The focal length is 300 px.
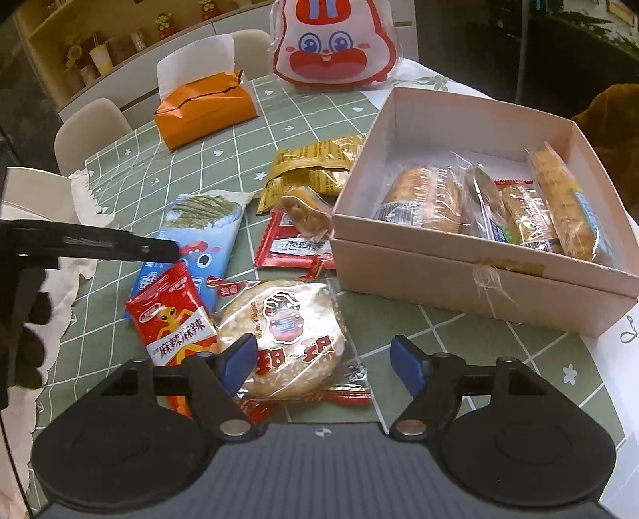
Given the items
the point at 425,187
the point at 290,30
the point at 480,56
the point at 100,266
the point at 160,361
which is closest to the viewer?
the point at 160,361

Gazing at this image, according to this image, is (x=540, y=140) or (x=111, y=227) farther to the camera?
(x=111, y=227)

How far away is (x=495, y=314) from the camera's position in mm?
164

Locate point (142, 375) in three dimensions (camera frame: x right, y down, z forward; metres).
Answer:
(-0.052, 0.030, 0.070)

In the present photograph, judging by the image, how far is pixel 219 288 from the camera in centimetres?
21.1

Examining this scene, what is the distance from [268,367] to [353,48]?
17.47 inches

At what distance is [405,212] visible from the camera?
180 millimetres

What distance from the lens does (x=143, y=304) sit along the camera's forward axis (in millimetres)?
188

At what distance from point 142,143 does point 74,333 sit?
1.309 feet

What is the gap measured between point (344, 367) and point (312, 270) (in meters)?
0.074

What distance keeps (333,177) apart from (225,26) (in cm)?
112.9

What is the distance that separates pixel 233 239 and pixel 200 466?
21.3 centimetres

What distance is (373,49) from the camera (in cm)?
35.3

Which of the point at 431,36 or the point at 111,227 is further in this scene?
the point at 431,36

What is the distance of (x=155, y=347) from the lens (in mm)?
172

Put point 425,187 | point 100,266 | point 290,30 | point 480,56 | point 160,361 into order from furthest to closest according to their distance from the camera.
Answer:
point 480,56 > point 290,30 > point 100,266 > point 425,187 > point 160,361

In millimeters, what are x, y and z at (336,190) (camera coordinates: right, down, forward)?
(10, -67, 242)

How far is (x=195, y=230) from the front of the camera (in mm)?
241

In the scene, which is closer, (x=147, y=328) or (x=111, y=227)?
(x=147, y=328)

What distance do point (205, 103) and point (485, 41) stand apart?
84.73 inches

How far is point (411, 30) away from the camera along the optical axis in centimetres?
96.2

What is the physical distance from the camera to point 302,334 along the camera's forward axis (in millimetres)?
140

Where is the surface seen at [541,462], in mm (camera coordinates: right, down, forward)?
(42, 37, 36)
